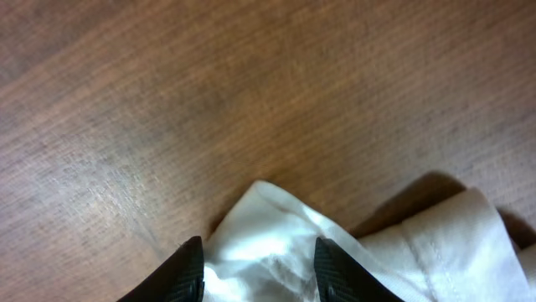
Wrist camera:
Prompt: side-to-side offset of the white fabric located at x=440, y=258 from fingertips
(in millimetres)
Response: 60 millimetres to the right to line up with the white fabric located at x=440, y=258.

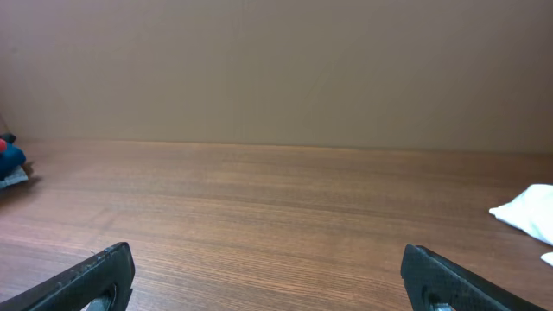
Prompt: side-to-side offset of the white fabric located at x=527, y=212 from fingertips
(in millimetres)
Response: 323 millimetres to the right to line up with the white fabric located at x=527, y=212.

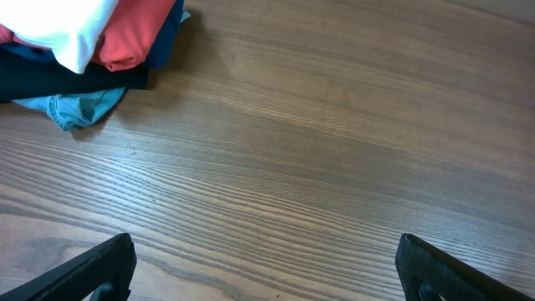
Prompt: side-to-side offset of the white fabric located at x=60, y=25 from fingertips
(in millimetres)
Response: 210 millimetres to the left to line up with the white fabric located at x=60, y=25.

